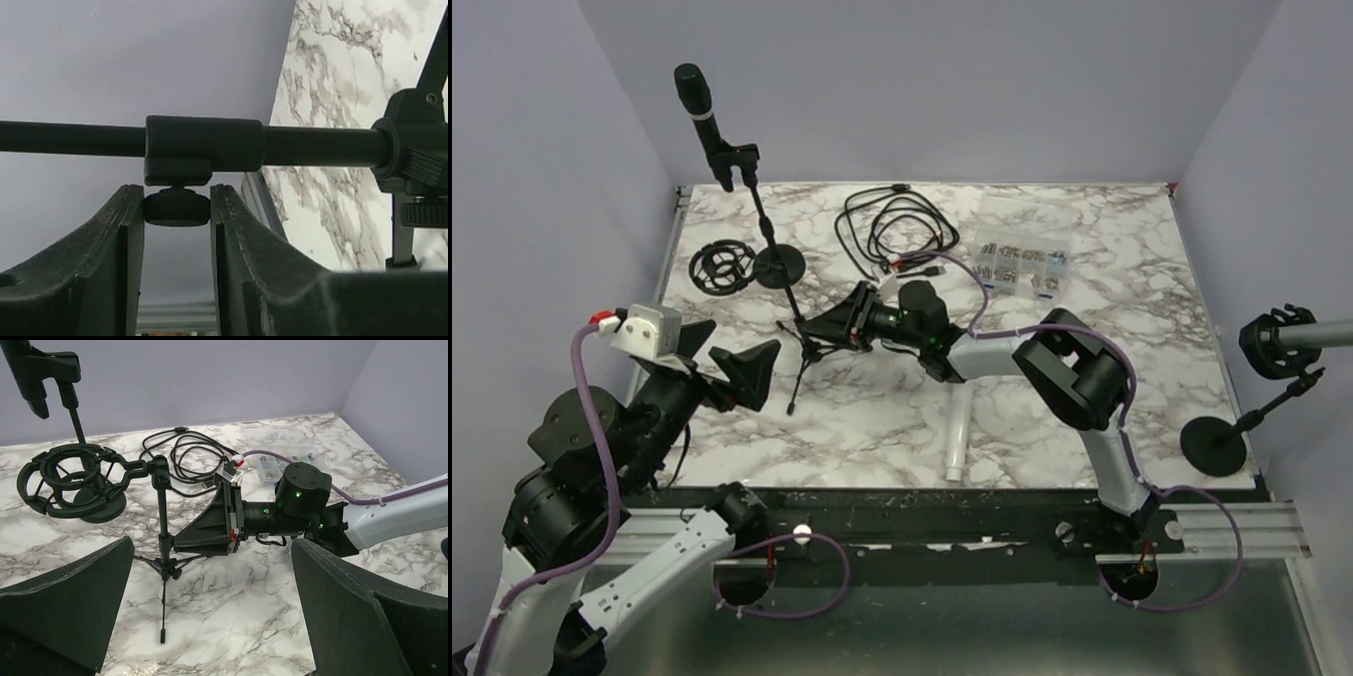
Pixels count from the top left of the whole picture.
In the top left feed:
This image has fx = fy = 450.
What lateral correction lines the TCP up with the tube at pixel <1, 136>, in inches? Round it. Answer: Maybe 2 in left.
